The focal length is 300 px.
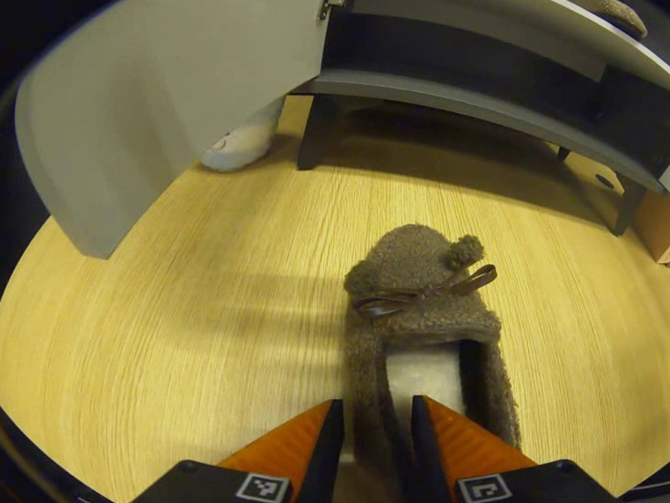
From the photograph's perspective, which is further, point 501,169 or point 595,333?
point 501,169

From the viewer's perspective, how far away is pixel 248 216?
28.0cm

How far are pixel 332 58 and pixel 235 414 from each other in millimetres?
424

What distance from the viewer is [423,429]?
0.322 ft

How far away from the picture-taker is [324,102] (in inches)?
10.33

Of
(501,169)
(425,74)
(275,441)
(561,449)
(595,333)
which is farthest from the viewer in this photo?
(501,169)

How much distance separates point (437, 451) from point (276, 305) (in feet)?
0.531

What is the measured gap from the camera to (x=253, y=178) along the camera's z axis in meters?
0.324

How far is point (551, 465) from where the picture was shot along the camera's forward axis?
0.047m

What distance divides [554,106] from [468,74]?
173 millimetres

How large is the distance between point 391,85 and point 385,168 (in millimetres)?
133

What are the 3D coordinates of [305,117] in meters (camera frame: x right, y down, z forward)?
(-0.058, -0.261, 0.451)

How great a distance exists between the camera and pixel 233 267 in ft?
0.777

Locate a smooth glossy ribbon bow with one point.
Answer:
[425,291]

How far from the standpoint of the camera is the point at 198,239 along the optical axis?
25.7 cm

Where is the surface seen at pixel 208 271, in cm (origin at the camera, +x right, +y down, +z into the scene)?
(-10.9, 1.7, 23.3)

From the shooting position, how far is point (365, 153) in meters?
0.368

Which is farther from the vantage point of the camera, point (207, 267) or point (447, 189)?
point (447, 189)
